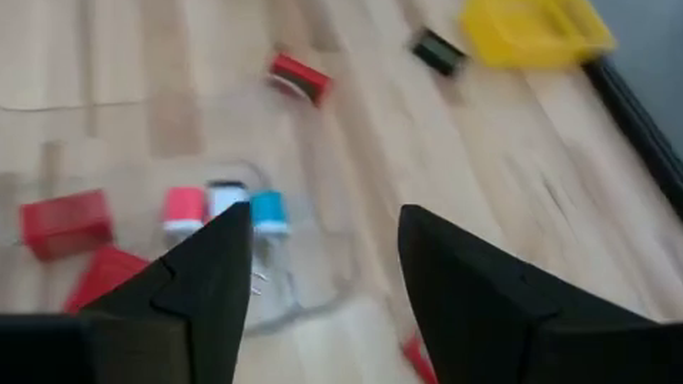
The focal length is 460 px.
gripper has to go left to reach the red plug-in charger block at (x=66, y=221)?
=> Yep
After going 9 cm forward, am I still short of the red plug-in charger block at (x=66, y=221)?
=> Yep
